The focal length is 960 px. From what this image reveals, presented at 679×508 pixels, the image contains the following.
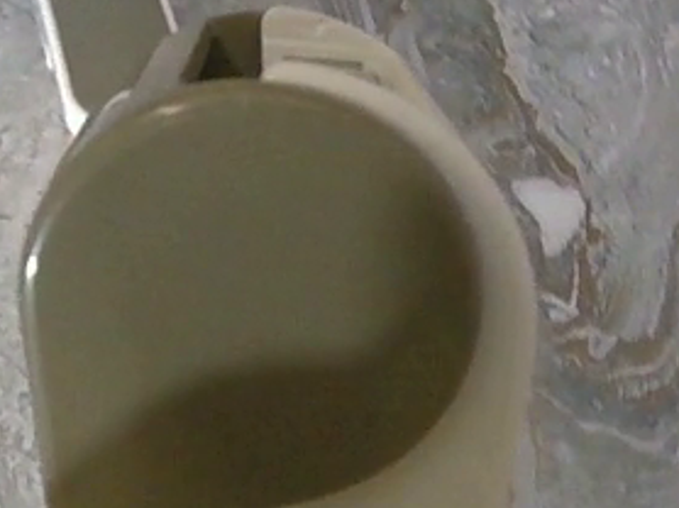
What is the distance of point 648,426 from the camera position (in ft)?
0.754

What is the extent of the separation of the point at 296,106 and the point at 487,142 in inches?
8.28

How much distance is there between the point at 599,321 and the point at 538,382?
24mm

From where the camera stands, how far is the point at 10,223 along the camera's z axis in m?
0.213

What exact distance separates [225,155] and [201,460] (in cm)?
1.8

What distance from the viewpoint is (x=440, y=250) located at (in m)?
0.052

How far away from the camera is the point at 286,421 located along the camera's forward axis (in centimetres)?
5.4

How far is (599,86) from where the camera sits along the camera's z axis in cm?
27.2

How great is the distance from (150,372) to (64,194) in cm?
1.1

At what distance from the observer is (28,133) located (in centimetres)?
22.4

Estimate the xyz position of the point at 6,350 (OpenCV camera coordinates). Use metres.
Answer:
(-0.072, 0.021, 0.201)

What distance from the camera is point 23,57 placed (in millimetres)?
233

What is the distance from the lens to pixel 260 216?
1.98 inches

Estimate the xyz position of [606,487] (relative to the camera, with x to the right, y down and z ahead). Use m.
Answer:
(0.060, 0.053, 0.220)

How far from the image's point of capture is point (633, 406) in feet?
0.758

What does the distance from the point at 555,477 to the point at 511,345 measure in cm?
17.4

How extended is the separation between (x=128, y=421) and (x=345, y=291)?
0.047 feet

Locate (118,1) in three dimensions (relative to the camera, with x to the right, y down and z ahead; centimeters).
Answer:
(-4.8, -5.5, 20.5)
